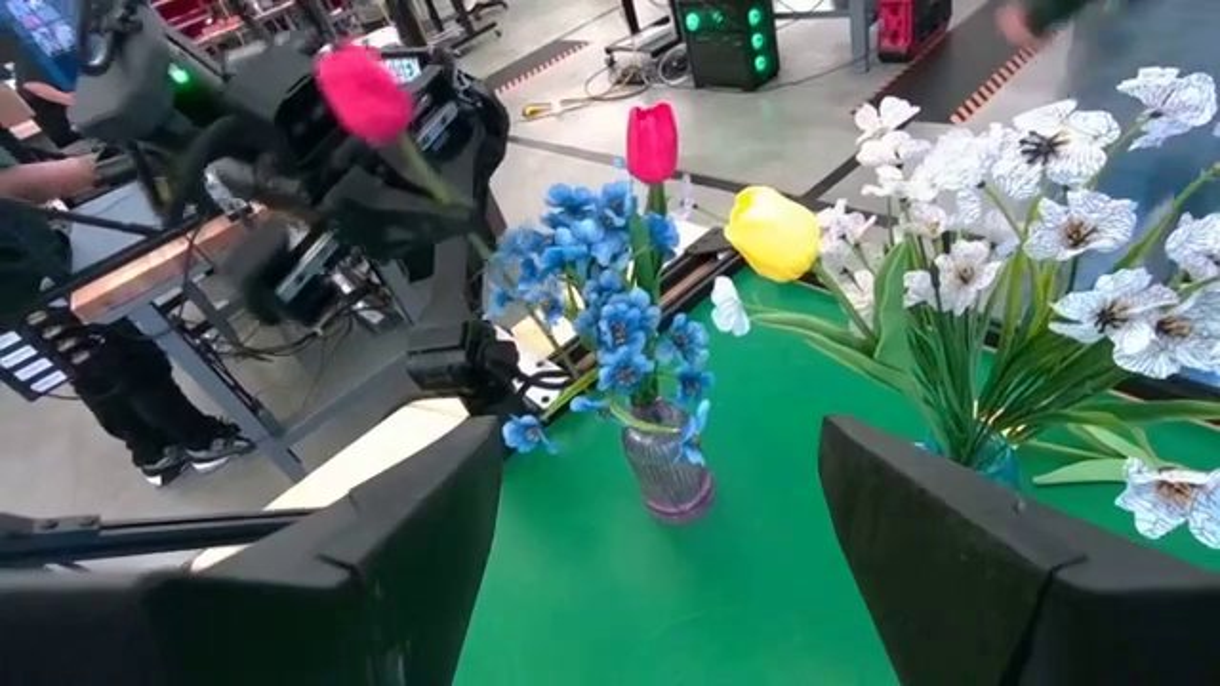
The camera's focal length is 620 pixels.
**Suppose a depth sensor read the yellow tulip seen at (772, 231) as exactly as far away as the purple vase seen at (675, 483), and the reading for the purple vase seen at (675, 483) was accurate. Was the reading for the yellow tulip seen at (772, 231) too high or too low? Answer in JSON.**
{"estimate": "too high"}

**The red tulip seen at (366, 98) would end up on which side, right or left, if the picture were turned through 360°? Answer in JSON.**
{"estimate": "left"}

**If I put my fingers on the left side of the red tulip seen at (366, 98), from the camera's view, are they between the red tulip seen at (366, 98) and the blue vase seen at (1001, 460)? Answer in JSON.**
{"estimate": "no"}

**Does moving the blue vase seen at (1001, 460) rightward, as the camera sees it, eat into the gap between it and the yellow tulip seen at (772, 231)? Answer in JSON.**
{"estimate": "no"}

**With a dark bar growing down from the image's top, would the red tulip seen at (366, 98) stay uncovered longer than the yellow tulip seen at (772, 231)? Answer in JSON.**
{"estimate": "no"}

